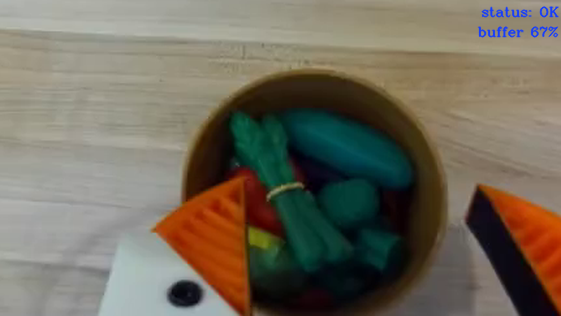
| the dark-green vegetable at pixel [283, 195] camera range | 10.2 inches |
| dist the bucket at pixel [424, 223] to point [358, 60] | 6.1 inches |
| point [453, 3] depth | 15.1 inches |
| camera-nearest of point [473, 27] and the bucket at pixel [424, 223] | the bucket at pixel [424, 223] |
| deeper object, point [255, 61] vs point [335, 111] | point [255, 61] |
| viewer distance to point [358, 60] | 14.7 inches |
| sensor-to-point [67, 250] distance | 13.2 inches |
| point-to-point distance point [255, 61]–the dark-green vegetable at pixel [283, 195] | 5.9 inches |
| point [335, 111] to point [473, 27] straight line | 6.2 inches |
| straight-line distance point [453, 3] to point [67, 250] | 13.7 inches |
